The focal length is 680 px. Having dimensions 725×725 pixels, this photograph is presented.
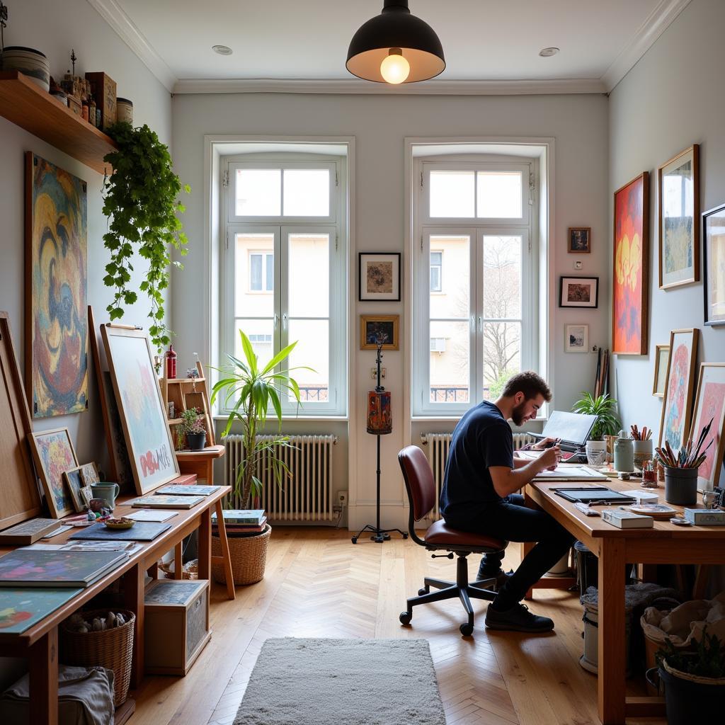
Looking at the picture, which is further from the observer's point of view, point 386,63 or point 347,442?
point 347,442

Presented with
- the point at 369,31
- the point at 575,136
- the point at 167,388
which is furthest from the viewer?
the point at 575,136

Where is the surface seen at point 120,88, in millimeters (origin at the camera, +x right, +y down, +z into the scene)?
(-1494, -1691, 4191)

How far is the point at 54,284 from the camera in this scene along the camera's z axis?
323 centimetres

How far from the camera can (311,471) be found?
5.24 m

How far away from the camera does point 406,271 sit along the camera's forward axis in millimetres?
5180

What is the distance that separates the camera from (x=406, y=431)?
17.0 ft

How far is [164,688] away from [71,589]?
3.11 ft

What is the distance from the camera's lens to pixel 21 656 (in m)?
1.82

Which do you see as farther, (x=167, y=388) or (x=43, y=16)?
(x=167, y=388)

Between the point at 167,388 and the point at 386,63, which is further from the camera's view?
the point at 167,388

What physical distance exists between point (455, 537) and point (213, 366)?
8.82 feet

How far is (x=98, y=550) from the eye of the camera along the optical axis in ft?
8.03

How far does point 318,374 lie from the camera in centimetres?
548

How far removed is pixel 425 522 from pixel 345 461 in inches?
30.3

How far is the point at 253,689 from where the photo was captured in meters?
2.73

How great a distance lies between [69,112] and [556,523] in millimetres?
2893

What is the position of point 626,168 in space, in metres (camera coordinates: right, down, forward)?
(1.85, -1.36, 4.78)

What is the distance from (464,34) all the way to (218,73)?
185 cm

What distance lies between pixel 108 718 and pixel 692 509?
233 centimetres

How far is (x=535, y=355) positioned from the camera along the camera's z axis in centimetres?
542

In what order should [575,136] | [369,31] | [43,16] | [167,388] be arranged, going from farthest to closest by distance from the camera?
[575,136]
[167,388]
[43,16]
[369,31]

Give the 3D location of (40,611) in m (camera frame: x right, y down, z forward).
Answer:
(-0.90, 0.69, 1.90)
